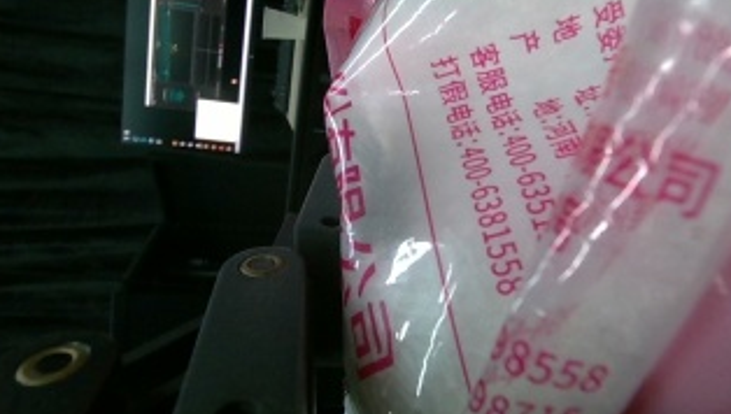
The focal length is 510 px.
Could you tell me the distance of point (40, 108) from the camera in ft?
6.148

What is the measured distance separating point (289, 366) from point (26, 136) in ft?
7.236

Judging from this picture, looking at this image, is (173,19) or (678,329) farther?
(173,19)

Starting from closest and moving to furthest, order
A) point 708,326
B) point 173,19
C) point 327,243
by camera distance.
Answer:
point 708,326 < point 327,243 < point 173,19

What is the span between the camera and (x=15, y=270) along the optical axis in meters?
2.006

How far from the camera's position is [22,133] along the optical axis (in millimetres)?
1890

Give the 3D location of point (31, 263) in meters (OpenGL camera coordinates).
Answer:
(-1.247, -0.212, -2.007)

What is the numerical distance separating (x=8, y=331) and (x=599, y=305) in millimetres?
2468

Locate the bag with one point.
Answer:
(571,175)

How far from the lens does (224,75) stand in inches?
66.74

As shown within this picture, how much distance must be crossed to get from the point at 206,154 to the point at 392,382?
5.848 feet

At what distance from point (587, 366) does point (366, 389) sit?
33 mm

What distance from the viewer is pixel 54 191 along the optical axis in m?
1.953

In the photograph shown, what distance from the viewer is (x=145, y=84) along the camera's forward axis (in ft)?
5.537

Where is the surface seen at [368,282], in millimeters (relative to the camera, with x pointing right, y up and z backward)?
(1, -12, -81)

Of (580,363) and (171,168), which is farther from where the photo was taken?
(171,168)

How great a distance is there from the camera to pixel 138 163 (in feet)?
6.408

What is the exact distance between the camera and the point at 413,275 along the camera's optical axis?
3.12 inches
